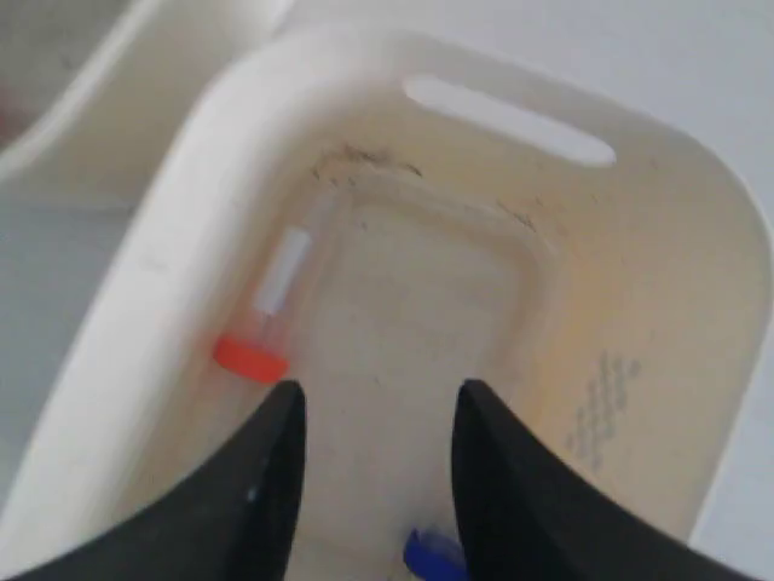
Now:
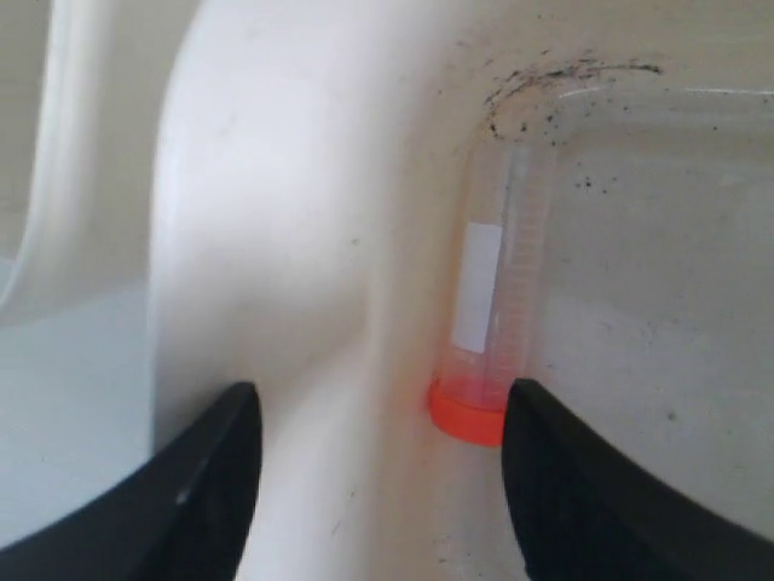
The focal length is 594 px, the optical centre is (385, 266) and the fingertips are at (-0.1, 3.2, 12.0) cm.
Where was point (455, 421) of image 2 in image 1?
[241, 359]
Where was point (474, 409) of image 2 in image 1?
[258, 350]
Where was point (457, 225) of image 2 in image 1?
[277, 226]
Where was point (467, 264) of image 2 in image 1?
[279, 252]
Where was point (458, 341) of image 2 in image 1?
[257, 304]
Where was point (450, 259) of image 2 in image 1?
[267, 246]
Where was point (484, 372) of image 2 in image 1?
[268, 330]
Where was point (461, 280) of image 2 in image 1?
[272, 261]
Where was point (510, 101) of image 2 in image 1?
[333, 160]
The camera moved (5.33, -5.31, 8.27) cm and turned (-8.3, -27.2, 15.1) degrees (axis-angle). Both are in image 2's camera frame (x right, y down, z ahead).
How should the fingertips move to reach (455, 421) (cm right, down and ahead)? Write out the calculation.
In image 1: (241, 359)
Lens distortion: small
Corrected for the turn = (241, 359) rotated by (8.3, 27.2, -15.1) degrees = (543, 268)
Parallax in y = 268 - 421 = -153 px
Pixels from centre = 268 - 266 = 2 px
Depth = (focal length * move down - pixels from centre * move ahead) / parallax = (594 * (-5.31) - 2 * 8.27) / (-153) = (-3154.14 - 16.54) / (-153) = -3170.68 / (-153) = 20.7 cm
Right of the camera = (x - centre x) * depth / focal length = (455 - 385) * 20.7 / 594 = 2.4 cm
Down from the camera = (y - centre y) * depth / focal length = (421 - 266) * 20.7 / 594 = 5.4 cm
Offset = (right, down, depth) - fingertips = (2.4, 5.4, 20.7) - (-0.1, 3.2, 12.0) = (2.5, 2.2, 8.7) cm
If I closed now, would that point be between the fingertips? no
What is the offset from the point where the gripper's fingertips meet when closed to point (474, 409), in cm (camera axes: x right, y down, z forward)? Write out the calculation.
In image 1: (258, 350)
Lens distortion: small
Corrected for the turn = (258, 350) rotated by (8.3, 27.2, -15.1) degrees = (558, 256)
Parallax in y = 256 - 409 = -153 px
Pixels from centre = 256 - 266 = -10 px
Depth = (focal length * move down - pixels from centre * move ahead) / parallax = (594 * (-5.31) - (-10) * 8.27) / (-153) = (-3154.14 - (-82.7)) / (-153) = -3071.44 / (-153) = 20.1 cm
Right of the camera = (x - centre x) * depth / focal length = (474 - 385) * 20.1 / 594 = 3.0 cm
Down from the camera = (y - centre y) * depth / focal length = (409 - 266) * 20.1 / 594 = 4.8 cm
Offset = (right, down, depth) - fingertips = (3.0, 4.8, 20.1) - (-0.1, 3.2, 12.0) = (3.1, 1.6, 8.1) cm
If I closed now, would that point be between the fingertips? no
